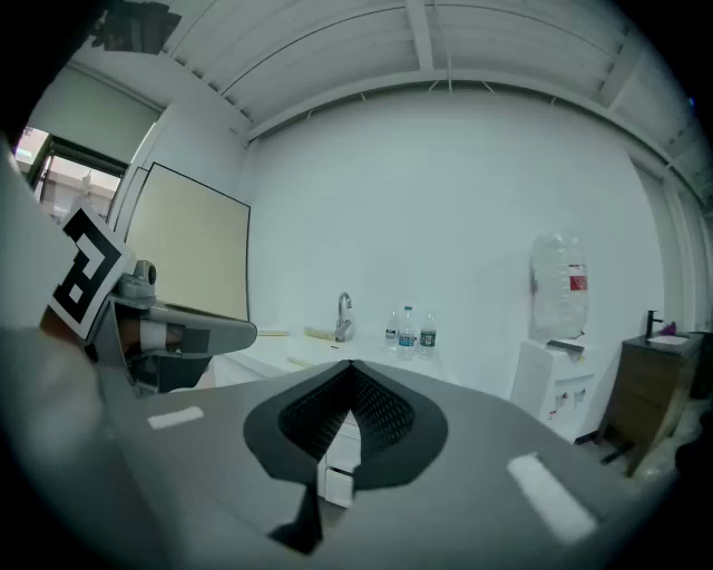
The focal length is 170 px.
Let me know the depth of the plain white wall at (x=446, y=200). 71.0 centimeters
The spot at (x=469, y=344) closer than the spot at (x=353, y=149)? Yes
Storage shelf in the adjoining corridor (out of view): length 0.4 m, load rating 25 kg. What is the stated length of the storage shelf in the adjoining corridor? 0.4 m
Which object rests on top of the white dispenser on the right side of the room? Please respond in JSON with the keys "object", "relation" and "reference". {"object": "large clear water jug", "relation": "on top of", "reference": "white dispenser"}
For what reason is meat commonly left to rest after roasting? Resting allows the juices to settle within the meat, so that less liquid is lost when it is carved.
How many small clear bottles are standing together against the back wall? Three bottles
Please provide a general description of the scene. The photo shows a bright room with white walls and a white beamed ceiling, seen through a wide-angle lens with dark corners. A grey gripper with black fingers fills the foreground, and a black-and-white square marker is visible on the left. Along the back are a pale counter with a curved faucet and, to the right, a dispenser and a wooden cabinet.
